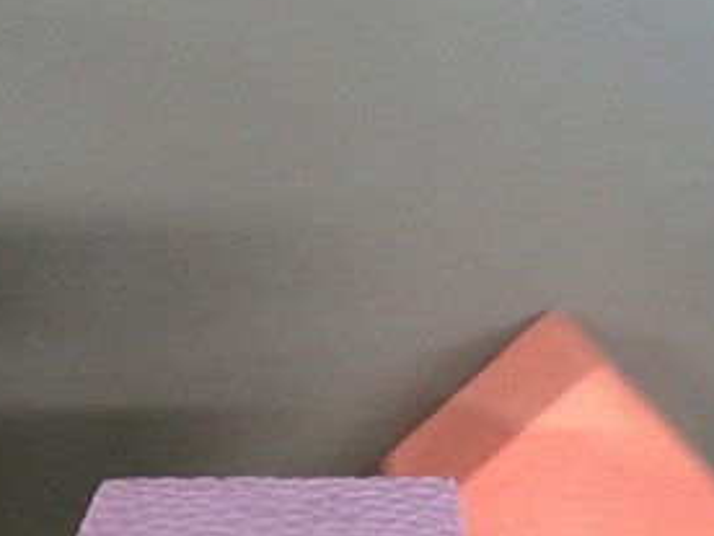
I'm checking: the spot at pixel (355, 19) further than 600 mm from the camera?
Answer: Nope
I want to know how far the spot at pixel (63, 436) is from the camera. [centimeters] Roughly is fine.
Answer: Approximately 28 cm
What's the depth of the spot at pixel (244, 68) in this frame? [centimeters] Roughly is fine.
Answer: Approximately 26 cm
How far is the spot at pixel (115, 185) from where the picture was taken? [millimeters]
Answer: Approximately 266 mm
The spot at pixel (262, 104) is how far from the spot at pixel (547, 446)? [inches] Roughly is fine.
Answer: Approximately 4 in
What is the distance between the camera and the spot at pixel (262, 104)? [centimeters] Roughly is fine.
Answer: Approximately 26 cm
